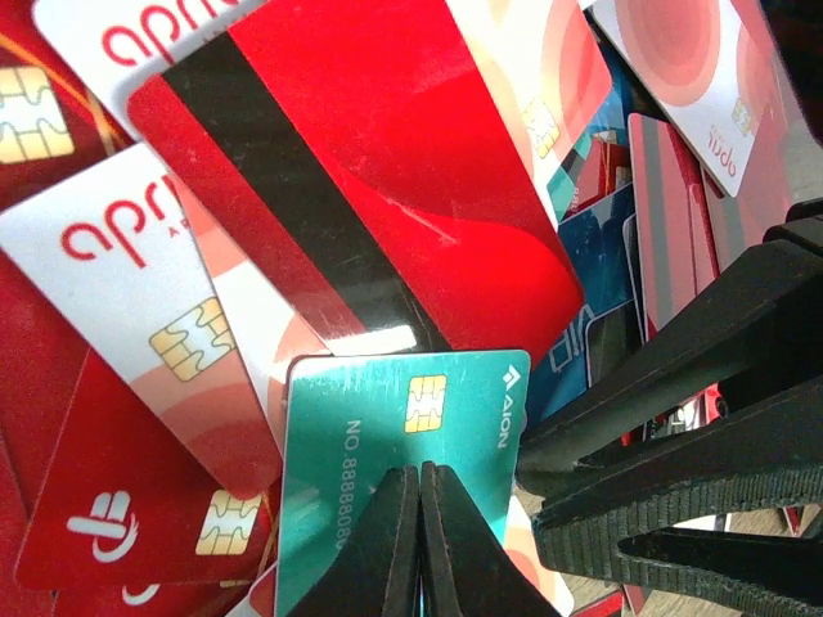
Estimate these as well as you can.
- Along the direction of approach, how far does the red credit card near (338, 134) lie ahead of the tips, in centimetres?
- 1.2 centimetres
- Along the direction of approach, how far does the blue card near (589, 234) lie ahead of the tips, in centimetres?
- 5.4 centimetres
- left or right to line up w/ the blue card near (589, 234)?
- right
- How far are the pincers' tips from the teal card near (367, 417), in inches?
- 0.8 inches
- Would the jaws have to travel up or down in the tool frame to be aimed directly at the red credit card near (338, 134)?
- up
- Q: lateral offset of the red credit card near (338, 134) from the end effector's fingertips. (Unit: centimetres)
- 1.3 centimetres to the left
